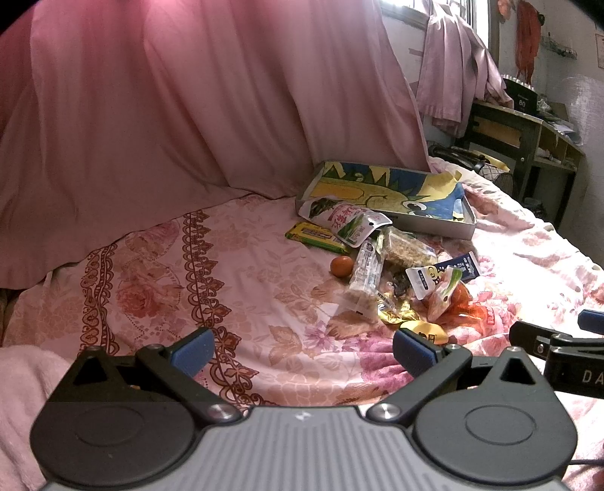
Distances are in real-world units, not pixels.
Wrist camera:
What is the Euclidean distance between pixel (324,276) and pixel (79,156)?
544 millimeters
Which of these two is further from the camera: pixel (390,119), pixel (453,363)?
Pixel (390,119)
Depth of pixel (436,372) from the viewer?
76 millimeters
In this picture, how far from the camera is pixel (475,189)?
570 millimeters
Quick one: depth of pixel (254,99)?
555 millimeters
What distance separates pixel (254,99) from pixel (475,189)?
562 millimeters
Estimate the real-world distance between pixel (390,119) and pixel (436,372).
664 millimeters
